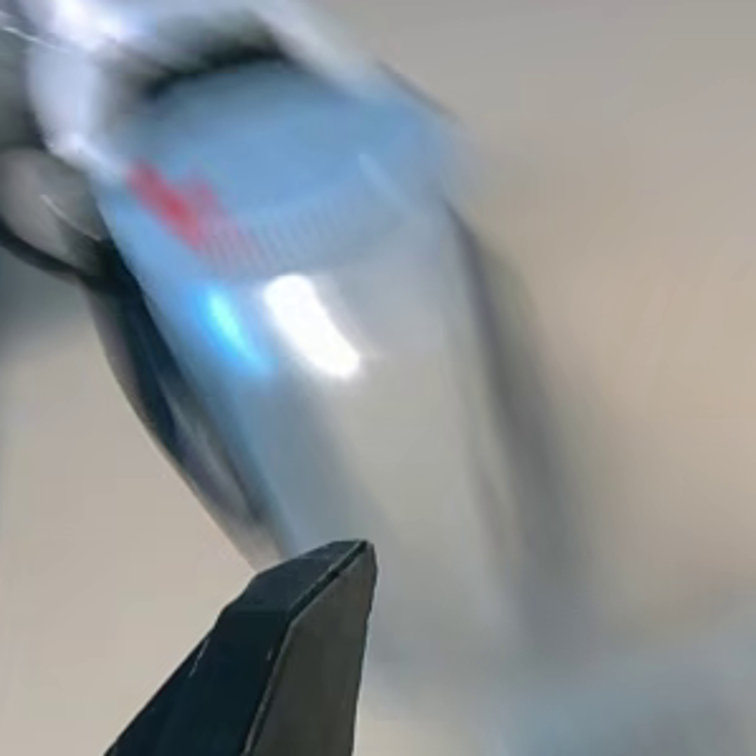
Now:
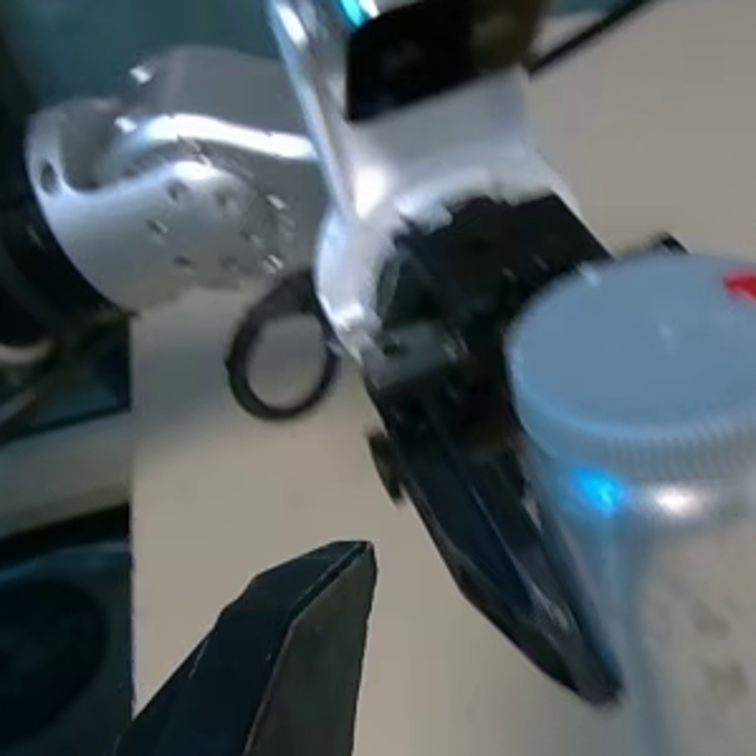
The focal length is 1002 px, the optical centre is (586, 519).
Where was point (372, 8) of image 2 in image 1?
out of view
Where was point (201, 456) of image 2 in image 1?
[58, 365]
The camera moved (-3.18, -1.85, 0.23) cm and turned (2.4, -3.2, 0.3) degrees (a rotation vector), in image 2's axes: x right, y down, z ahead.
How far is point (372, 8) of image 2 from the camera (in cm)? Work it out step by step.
Match in image 1: out of view, so can't triangulate
Estimated depth ≈ 15.8 cm
